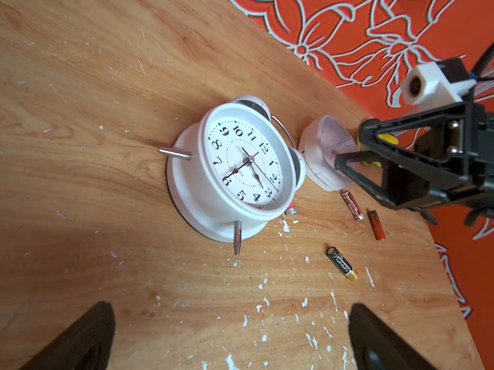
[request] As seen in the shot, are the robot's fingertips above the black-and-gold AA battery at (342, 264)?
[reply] No.
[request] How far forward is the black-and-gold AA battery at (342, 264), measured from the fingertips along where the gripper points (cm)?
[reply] The black-and-gold AA battery at (342, 264) is 14.9 cm ahead.
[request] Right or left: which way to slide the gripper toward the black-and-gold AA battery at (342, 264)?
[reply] From what I can see, right.
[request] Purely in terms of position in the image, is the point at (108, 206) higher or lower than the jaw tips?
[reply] The point at (108, 206) is higher in the image.
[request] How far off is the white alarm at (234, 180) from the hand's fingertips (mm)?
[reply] Distance is 104 mm.
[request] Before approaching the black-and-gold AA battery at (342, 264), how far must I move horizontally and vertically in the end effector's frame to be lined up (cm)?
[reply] To line the gripper up with the black-and-gold AA battery at (342, 264) in its own frame, it should move 13.4 cm to the right and 12.0 cm down.
